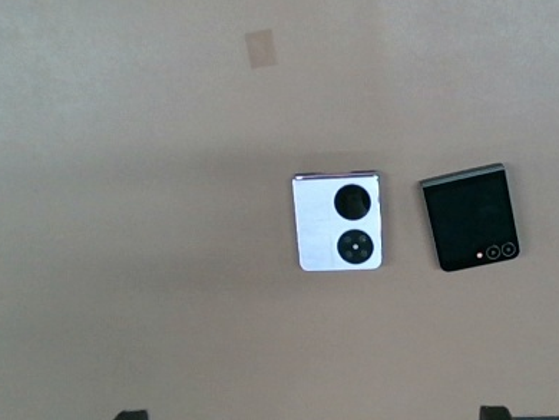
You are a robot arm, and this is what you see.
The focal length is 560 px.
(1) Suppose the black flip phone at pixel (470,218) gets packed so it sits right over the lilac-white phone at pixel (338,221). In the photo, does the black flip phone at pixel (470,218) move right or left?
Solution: Left.
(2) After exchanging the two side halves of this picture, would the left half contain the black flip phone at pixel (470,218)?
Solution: Yes.
